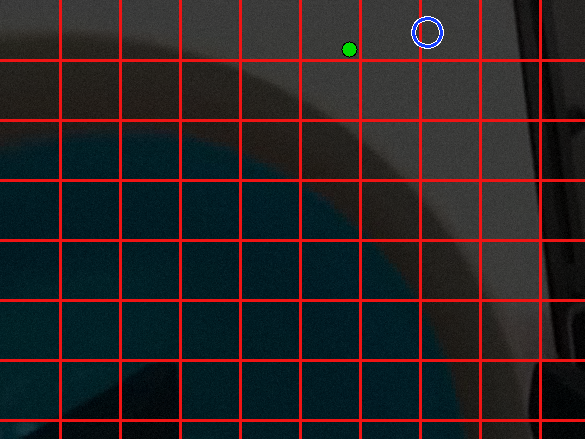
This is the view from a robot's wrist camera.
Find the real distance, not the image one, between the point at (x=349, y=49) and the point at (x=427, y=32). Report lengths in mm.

43 millimeters.

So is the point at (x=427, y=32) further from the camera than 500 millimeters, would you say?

No.

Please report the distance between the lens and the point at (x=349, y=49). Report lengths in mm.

303 millimeters.

